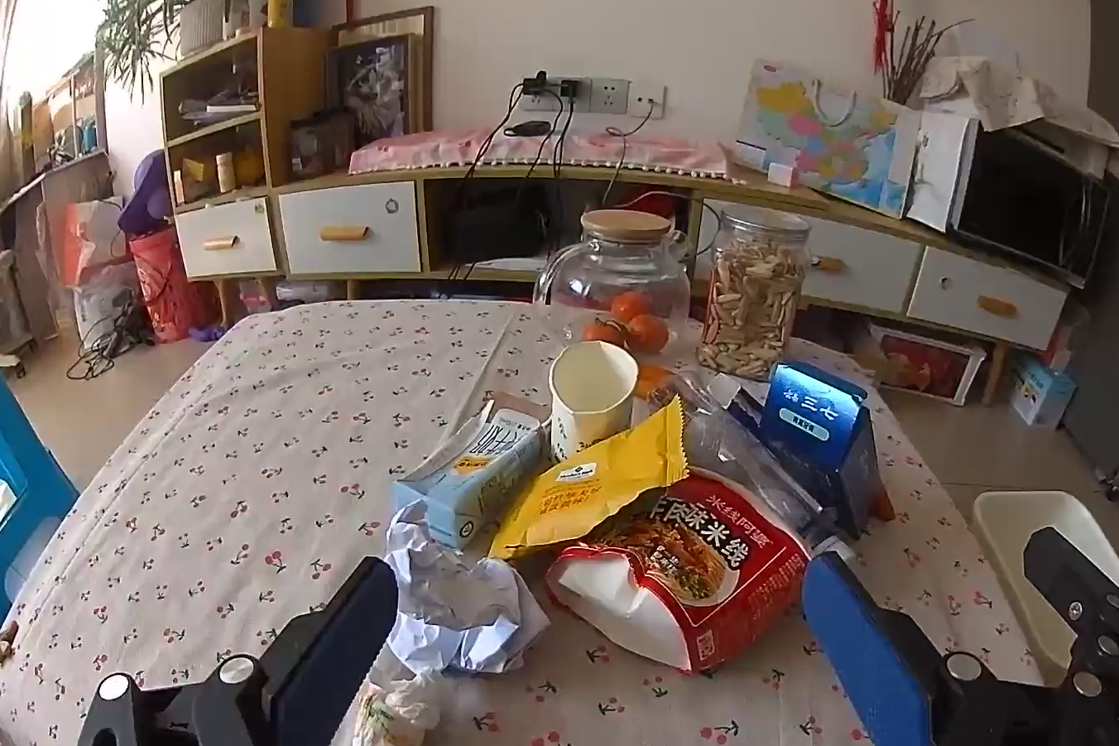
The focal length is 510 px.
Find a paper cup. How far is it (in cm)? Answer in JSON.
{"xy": [594, 376], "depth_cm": 31.5}
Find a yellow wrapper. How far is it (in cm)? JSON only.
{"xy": [594, 484], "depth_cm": 26.1}
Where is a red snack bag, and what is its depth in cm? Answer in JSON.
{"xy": [682, 581], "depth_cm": 21.7}
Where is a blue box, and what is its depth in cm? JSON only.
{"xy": [815, 424], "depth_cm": 24.4}
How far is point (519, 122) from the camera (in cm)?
104.6
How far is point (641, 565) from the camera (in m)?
0.225
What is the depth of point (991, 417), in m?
1.040
